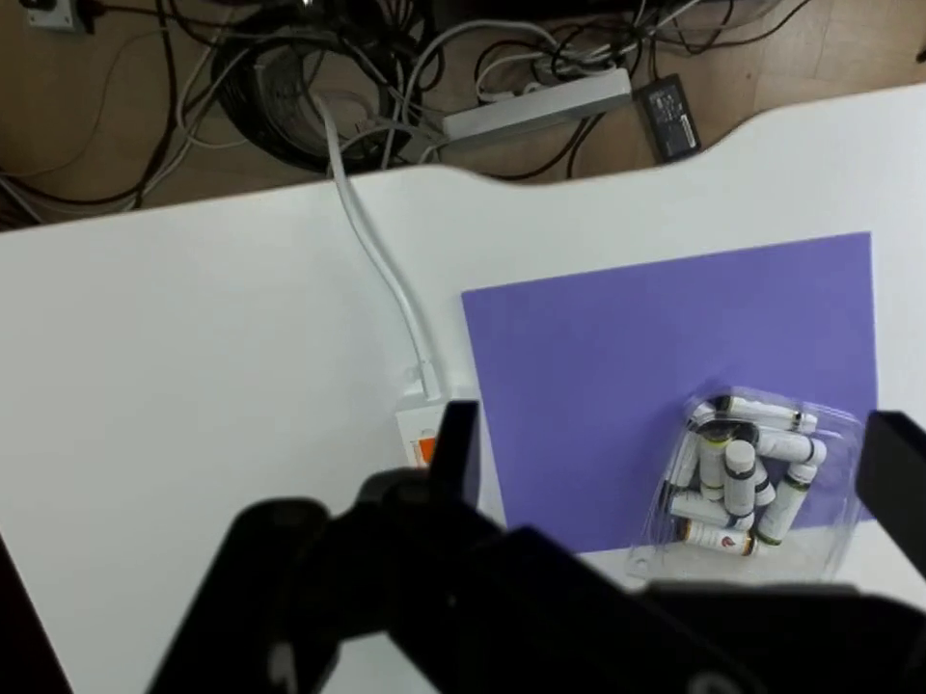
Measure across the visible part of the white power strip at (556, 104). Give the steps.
Real size ≈ 31.1 cm
Opposite edges: (446, 135), (630, 85)
Size in pixels = √((630 − 446)² + (135 − 85)²) = 191 px
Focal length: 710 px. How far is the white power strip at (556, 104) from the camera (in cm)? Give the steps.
Distance from the camera = focal length × real size / size in pixels = 710 × 31.1 / 191 = 115.6 cm
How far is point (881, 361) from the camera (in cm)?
58.3
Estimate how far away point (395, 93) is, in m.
1.197
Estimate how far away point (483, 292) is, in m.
0.574
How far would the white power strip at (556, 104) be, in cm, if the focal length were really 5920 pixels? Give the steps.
Distance from the camera = focal length × real size / size in pixels = 5920 × 31.1 / 191 = 963.9 cm
